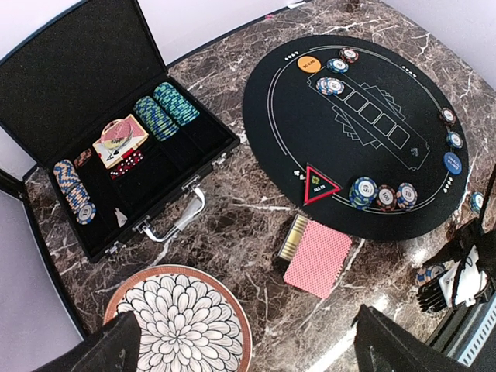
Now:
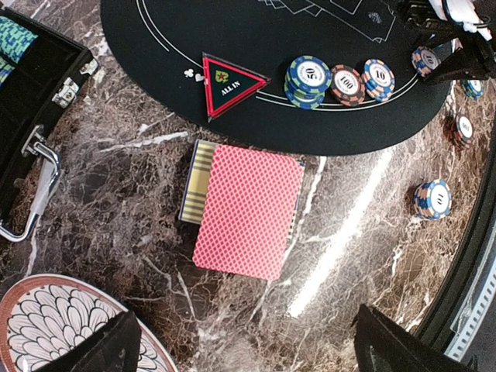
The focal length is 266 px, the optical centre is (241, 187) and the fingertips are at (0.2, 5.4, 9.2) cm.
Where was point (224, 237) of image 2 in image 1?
[302, 269]
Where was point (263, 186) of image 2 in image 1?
[328, 247]
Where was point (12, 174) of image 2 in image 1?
[168, 199]
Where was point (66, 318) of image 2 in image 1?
[175, 301]
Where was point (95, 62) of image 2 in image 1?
[238, 147]
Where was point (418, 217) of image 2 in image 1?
[416, 287]
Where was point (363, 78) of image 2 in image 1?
[397, 195]
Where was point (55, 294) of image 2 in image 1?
[177, 282]
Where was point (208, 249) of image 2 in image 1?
[293, 273]
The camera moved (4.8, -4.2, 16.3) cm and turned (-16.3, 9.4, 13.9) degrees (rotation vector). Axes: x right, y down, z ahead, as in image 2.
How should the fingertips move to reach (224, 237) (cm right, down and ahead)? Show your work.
Same point in image 1: (302, 269)
Lens distortion: too large to triangulate
Depth: about 18.7 cm
Right of the camera = (x - centre x) * depth / focal length = (224 - 241) * 18.7 / 266 = -1.2 cm
Down from the camera = (y - centre y) * depth / focal length = (237 - 187) * 18.7 / 266 = 3.5 cm
Offset = (right, down, depth) - fingertips = (-1.2, 3.5, 18.7) - (0.2, 5.4, 9.2) = (-1.4, -1.9, 9.5) cm
Would the fingertips close on that exact spot? no
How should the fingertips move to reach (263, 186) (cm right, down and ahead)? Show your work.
Same point in image 1: (328, 247)
Lens distortion: too large to triangulate
Depth: about 19.2 cm
Right of the camera = (x - centre x) * depth / focal length = (263 - 241) * 19.2 / 266 = 1.6 cm
Down from the camera = (y - centre y) * depth / focal length = (186 - 187) * 19.2 / 266 = -0.1 cm
Offset = (right, down, depth) - fingertips = (1.6, -0.1, 19.2) - (0.2, 5.4, 9.2) = (1.4, -5.5, 10.0) cm
Would the fingertips close on that exact spot? no
